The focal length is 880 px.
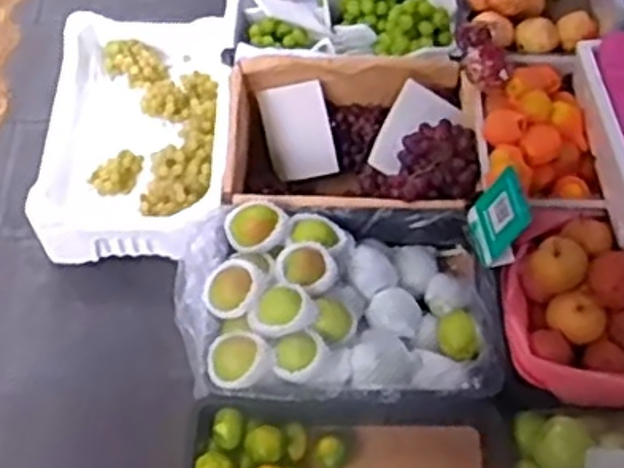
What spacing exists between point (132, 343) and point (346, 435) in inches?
20.54

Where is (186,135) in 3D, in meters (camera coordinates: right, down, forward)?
(-0.259, -0.205, 1.823)

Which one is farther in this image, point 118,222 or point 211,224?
point 118,222

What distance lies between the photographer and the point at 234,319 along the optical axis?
4.767 ft

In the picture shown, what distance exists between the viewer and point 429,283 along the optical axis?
1.574m

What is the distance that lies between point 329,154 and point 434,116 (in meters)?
0.235

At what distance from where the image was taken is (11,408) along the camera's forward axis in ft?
5.652

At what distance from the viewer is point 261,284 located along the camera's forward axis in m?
1.446

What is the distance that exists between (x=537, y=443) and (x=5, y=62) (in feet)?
4.773

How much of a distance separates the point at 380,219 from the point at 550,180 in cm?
35.8

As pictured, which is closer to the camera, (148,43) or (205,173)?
(205,173)

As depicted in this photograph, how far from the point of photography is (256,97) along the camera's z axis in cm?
174.1

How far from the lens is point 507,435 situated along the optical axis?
141.1cm

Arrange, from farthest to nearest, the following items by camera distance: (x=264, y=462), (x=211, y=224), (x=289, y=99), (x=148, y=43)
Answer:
(x=148, y=43), (x=289, y=99), (x=211, y=224), (x=264, y=462)

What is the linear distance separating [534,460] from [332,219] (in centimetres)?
52.0

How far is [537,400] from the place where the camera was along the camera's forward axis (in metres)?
1.421

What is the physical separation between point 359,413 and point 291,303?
8.06 inches

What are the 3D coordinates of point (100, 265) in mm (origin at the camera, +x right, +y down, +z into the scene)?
(-423, 60, 1809)

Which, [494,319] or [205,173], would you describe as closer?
[494,319]

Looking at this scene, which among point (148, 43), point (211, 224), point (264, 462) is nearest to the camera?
point (264, 462)

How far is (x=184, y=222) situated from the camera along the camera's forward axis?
1.736 m

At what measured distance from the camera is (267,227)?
1.508 meters

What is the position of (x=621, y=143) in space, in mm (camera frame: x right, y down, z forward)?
(538, -156, 1496)
